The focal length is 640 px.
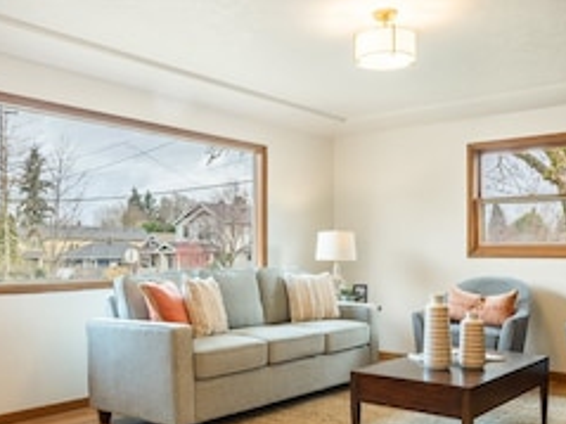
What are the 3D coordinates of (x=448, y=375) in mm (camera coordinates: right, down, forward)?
(801, 804, 3061)

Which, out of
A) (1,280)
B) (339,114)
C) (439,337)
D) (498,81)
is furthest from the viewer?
(339,114)

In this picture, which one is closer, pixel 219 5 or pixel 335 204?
pixel 219 5

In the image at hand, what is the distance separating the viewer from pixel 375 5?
3283mm

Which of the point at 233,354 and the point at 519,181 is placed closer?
the point at 233,354

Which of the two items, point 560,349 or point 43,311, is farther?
point 560,349

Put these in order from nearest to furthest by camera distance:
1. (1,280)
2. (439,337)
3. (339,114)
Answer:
1. (439,337)
2. (1,280)
3. (339,114)

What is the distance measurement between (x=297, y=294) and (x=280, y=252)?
1.14 m

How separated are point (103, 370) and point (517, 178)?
3.66 metres

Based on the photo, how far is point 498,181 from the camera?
217 inches

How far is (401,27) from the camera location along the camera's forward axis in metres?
3.46

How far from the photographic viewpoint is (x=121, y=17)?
11.1ft

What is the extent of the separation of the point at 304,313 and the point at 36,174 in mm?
2089

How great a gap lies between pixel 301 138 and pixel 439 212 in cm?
147

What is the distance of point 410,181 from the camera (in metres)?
5.93

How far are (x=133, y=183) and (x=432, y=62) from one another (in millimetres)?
2220

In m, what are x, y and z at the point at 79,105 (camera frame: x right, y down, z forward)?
(-1.35, -0.68, 4.31)

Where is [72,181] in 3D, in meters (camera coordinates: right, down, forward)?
(-1.41, -0.19, 4.31)

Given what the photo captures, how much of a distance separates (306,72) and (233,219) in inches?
62.4

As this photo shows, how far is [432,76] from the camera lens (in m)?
4.52

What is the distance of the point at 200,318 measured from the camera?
3.91 meters

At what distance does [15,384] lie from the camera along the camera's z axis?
3781 mm

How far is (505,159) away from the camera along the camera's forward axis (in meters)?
5.49
